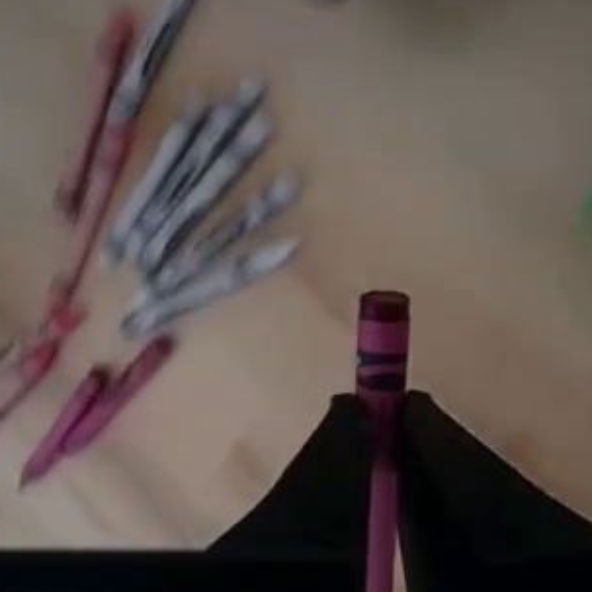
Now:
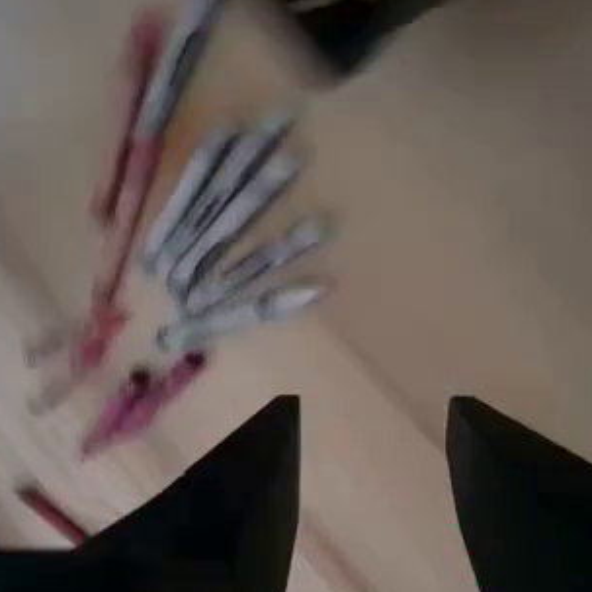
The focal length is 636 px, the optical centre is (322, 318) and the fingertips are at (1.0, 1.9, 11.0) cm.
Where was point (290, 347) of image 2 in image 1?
[265, 310]
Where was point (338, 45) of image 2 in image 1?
out of view
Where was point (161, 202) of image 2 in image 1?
[130, 186]
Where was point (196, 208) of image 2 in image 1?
[170, 182]
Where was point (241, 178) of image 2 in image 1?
[217, 146]
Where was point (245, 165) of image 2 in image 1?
[221, 132]
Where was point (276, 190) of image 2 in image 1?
[252, 154]
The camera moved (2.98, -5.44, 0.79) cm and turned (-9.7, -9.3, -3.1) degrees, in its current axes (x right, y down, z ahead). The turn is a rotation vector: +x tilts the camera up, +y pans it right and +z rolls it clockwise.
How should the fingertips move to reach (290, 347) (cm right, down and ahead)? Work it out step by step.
Same point in image 1: (265, 310)
Lens distortion: small
With the camera's turn undone = (265, 310) rotated by (9.7, 9.3, 3.1) degrees = (372, 201)
Shift in y = 201 − 347 = -146 px
Pixels from centre = 201 − 318 = -117 px
Depth = (focal length × move down − pixels from centre × move ahead) / shift = (636 × (-5.44) − (-117) × 0.79) / (-146) = (-3459.84 − (-92.43)) / (-146) = -3367.41 / (-146) = 23.1 cm
Right of the camera = (x − centre x) × depth / focal length = (290 − 322) × 23.1 / 636 = -1.2 cm
Down from the camera = (y − centre y) × depth / focal length = (347 − 318) × 23.1 / 636 = 1.1 cm
Offset = (right, down, depth) − fingertips = (-1.2, 1.1, 23.1) − (1.0, 1.9, 11.0) = (-2.2, -0.8, 12.1) cm
Between the fingers? no
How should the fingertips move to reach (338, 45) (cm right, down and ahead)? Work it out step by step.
Same point in image 1: out of view, so can't triangulate
Depth ≈ 12.0 cm
Right of the camera = (x − centre x) × depth / focal length = (338 − 322) × 12.0 / 636 = 0.3 cm
Down from the camera = (y − centre y) × depth / focal length = (45 − 318) × 12.0 / 636 = -5.2 cm
Offset = (right, down, depth) − fingertips = (0.3, -5.2, 12.0) − (1.0, 1.9, 11.0) = (-0.7, -7.1, 1.0) cm
Between the fingers? no
